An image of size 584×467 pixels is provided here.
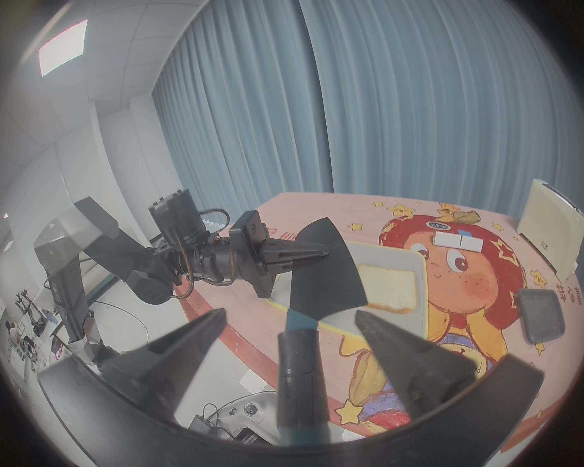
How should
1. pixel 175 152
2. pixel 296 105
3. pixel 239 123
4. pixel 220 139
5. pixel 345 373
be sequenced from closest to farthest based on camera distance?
pixel 345 373 → pixel 296 105 → pixel 239 123 → pixel 220 139 → pixel 175 152

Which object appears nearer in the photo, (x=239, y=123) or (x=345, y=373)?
(x=345, y=373)

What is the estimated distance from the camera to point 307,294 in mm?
135

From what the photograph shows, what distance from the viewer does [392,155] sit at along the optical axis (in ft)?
2.559

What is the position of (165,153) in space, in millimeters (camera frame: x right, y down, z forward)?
(-2317, -1464, 2224)

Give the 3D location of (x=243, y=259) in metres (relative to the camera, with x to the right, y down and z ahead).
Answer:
(-0.051, 0.027, 0.162)

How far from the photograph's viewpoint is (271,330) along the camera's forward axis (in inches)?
8.19

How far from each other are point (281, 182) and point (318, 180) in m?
0.379

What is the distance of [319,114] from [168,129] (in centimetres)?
266.0

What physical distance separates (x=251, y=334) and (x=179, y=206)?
0.201 meters

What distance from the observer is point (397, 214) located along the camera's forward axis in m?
0.398

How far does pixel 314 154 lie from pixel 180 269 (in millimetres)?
1050

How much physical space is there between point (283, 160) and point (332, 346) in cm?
128.0

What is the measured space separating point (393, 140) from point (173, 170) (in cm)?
332.8

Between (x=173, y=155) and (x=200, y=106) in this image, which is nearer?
(x=200, y=106)

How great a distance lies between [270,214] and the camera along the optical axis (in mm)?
564

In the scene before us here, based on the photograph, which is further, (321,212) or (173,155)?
(173,155)

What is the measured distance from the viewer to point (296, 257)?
0.163 metres

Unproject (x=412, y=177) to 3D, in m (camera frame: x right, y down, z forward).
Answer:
(0.728, -0.340, 0.774)

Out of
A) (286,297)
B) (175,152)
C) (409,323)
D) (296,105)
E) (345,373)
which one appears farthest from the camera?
(175,152)

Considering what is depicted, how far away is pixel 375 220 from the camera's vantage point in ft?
1.304

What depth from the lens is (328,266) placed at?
0.150 metres

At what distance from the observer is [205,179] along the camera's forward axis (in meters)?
2.009
